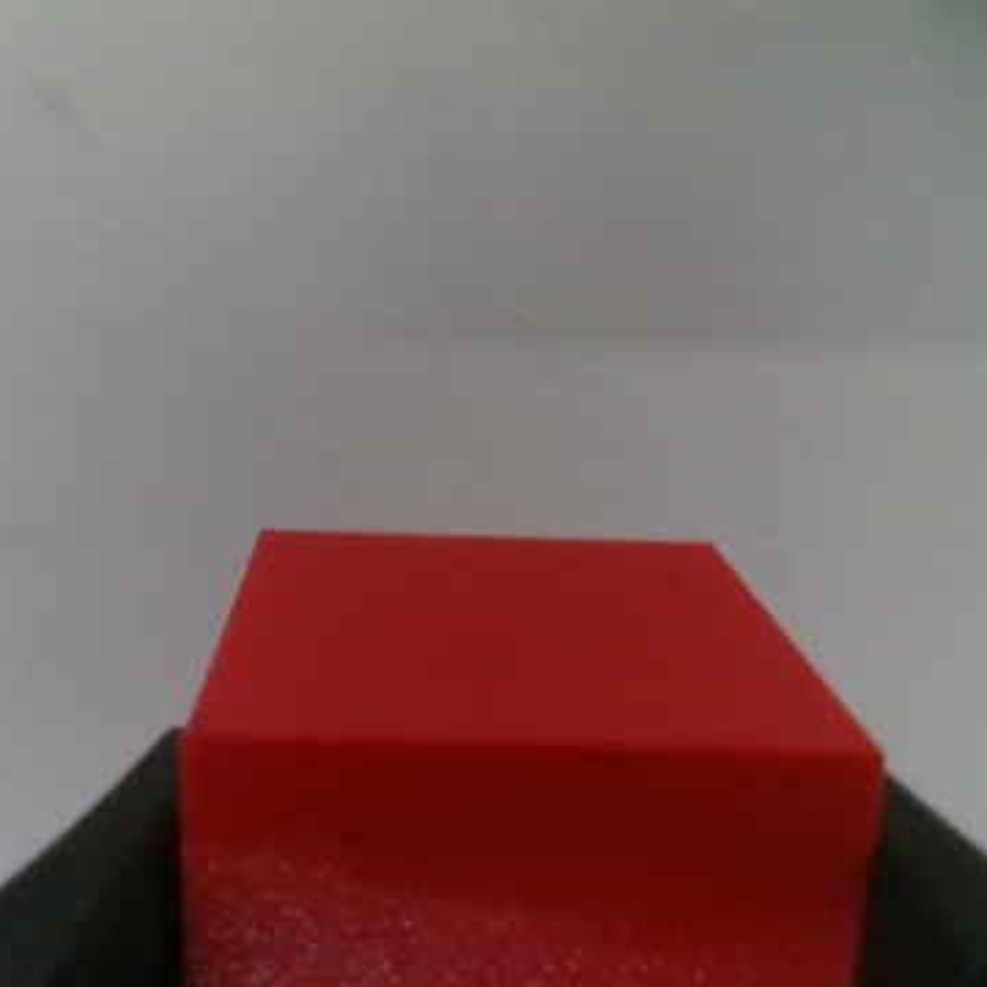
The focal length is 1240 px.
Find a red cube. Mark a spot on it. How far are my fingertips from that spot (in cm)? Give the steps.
Where the fingertips would meet: at (485, 834), depth: about 11.9 cm
Red cube: at (525, 741), depth: about 8.5 cm
Forward = object depth - fingertip depth = 8.5 - 11.9 = -3.4 cm
Right of the fingertips: about 0.1 cm
Down from the fingertips: about -1.5 cm
Total distance = sqrt(forward^2 + right^2 + down^2) = sqrt((-3.4)^2 + 0.1^2 + (-1.5)^2) = 3.7 cm
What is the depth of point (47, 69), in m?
0.188
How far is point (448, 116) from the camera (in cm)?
19.4
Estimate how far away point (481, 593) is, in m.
0.121
